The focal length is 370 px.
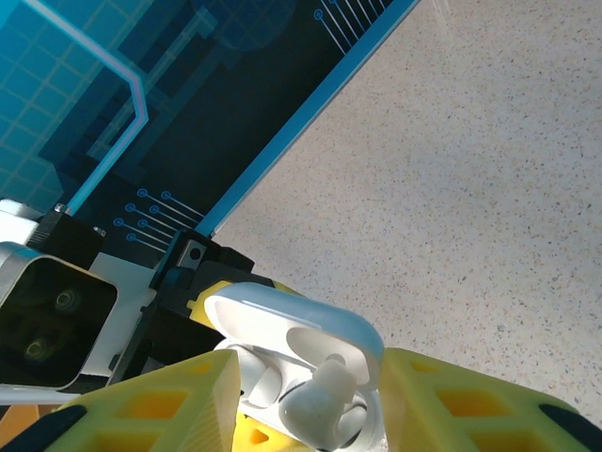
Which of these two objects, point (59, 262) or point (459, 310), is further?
point (459, 310)

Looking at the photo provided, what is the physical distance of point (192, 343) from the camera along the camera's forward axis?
6.73 inches

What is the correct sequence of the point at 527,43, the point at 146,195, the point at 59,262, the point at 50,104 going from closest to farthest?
the point at 59,262
the point at 527,43
the point at 50,104
the point at 146,195

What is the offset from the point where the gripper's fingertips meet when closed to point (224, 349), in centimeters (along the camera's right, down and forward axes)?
(-2.0, -0.6, -0.5)

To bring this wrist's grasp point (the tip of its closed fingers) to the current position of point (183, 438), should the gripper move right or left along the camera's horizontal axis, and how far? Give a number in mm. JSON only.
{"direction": "left", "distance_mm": 20}

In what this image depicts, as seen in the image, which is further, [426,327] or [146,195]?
[146,195]

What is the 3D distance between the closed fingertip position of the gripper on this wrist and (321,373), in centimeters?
0.8

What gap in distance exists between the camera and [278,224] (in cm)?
61.8

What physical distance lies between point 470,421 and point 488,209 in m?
0.421

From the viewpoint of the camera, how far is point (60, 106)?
539 mm

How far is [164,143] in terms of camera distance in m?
0.643

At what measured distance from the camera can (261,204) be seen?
0.662m

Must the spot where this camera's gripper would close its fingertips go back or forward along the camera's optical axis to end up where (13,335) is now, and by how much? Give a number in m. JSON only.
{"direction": "forward", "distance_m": 0.024}

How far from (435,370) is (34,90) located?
63.7cm

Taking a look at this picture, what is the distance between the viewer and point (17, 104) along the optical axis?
0.513 metres

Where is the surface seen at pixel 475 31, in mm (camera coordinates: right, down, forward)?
(258, -295, 543)

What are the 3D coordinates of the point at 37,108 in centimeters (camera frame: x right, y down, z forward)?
(-38.3, -17.5, 52.6)

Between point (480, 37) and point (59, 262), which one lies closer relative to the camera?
point (59, 262)

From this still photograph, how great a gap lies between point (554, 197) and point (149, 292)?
414 mm

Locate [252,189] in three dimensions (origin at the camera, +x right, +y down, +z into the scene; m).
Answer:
(-0.094, -0.076, 0.697)

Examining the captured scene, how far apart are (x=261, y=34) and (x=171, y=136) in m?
0.232

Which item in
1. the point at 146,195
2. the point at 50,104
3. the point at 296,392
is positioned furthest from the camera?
the point at 146,195

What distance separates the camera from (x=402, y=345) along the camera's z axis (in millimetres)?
424

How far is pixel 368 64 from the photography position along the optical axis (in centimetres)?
65.2

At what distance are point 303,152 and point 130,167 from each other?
11.95 inches

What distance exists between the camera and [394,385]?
0.078 metres

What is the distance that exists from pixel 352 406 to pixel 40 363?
106mm
